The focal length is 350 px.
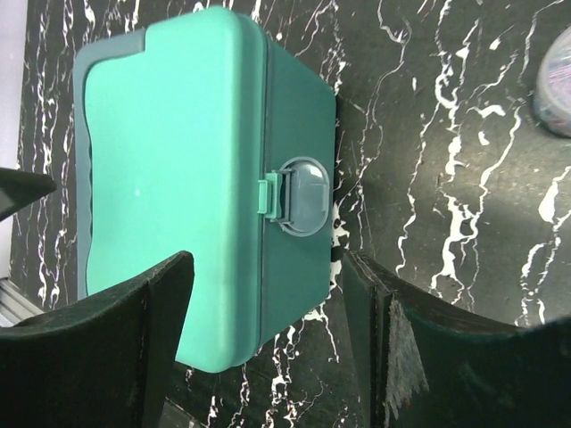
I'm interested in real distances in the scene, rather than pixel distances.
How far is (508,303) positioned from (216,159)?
0.763 ft

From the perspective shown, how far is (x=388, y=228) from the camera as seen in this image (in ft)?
0.976

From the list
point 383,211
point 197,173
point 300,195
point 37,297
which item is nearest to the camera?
point 197,173

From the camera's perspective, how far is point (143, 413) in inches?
3.62

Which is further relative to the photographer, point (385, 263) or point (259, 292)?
point (385, 263)

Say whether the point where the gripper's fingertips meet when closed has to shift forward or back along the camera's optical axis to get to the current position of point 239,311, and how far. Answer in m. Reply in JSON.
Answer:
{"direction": "forward", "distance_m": 0.050}

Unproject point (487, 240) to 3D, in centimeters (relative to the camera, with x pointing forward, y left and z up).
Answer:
(26.1, -15.1, -1.7)

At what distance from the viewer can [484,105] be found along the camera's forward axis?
0.258 meters

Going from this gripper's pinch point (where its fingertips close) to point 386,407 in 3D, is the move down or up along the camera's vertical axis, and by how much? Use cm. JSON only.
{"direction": "down", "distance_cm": 3.2}

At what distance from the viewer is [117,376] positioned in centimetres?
7.7

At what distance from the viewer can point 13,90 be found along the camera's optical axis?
0.597 meters

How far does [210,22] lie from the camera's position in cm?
18.8

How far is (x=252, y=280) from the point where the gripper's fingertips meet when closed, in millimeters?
60

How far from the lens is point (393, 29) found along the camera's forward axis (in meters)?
0.288

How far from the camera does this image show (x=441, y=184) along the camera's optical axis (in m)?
0.275

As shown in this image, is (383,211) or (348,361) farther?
(348,361)

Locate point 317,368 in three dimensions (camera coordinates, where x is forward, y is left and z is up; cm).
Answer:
(33.8, -3.0, -14.6)

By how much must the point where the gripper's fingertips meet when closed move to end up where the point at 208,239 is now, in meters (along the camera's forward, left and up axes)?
(0.046, 0.035, 0.004)

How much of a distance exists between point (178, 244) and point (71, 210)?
16.59 inches

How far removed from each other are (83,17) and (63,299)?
42.7 centimetres

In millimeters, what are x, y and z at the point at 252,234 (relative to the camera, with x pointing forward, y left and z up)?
(203, 20, -10)

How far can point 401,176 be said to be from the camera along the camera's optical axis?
0.290 meters

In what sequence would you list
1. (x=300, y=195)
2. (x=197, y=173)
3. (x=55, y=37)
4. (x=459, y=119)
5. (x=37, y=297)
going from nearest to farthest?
(x=197, y=173) → (x=300, y=195) → (x=459, y=119) → (x=55, y=37) → (x=37, y=297)

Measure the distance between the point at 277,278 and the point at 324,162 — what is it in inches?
4.34

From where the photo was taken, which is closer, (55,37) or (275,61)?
(275,61)

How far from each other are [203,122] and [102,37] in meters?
0.401

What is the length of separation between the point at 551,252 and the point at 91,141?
332mm
